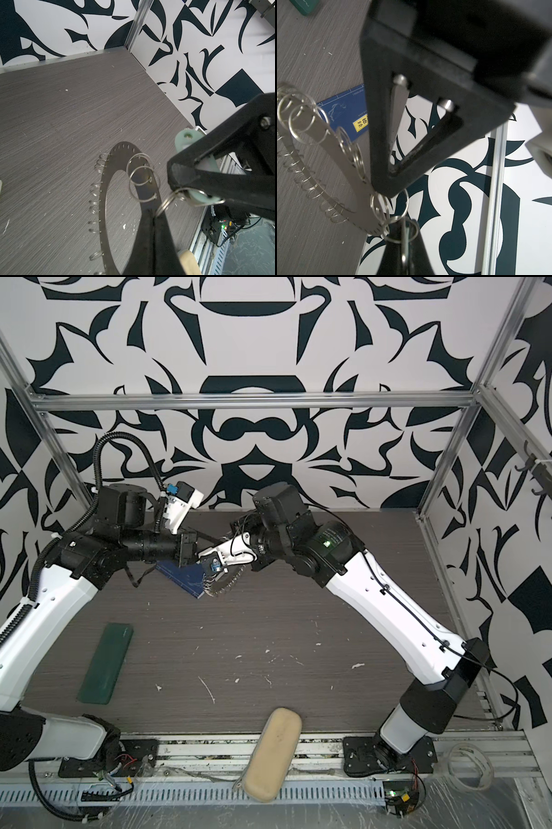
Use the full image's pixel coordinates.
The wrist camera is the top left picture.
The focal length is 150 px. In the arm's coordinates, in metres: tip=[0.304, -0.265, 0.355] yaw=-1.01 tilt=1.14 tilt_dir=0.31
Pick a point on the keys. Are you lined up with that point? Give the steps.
Keys: pixel (187, 140)
Spot straight below the gripper: (77, 241)
Error right in the image ≈ 0.017 m
Error up in the image ≈ 0.045 m
Image right, in the arm's axes = (cos(yaw), sin(yaw)) = (cos(-1.01), sin(-1.01)) = (0.532, -0.847)
Image up, in the arm's axes = (-sin(yaw), cos(yaw)) = (0.847, 0.532)
Move = error right * image right + error up * image up = 0.017 * (0.532, -0.847) + 0.045 * (0.847, 0.532) = (0.047, 0.010) m
Goal = tip + move = (0.304, -0.265) + (0.047, 0.010) = (0.351, -0.255) m
Length of the move = sqrt(0.047^2 + 0.010^2) = 0.048 m
Lined up (within 0.02 m)? 0.048 >= 0.02, so no
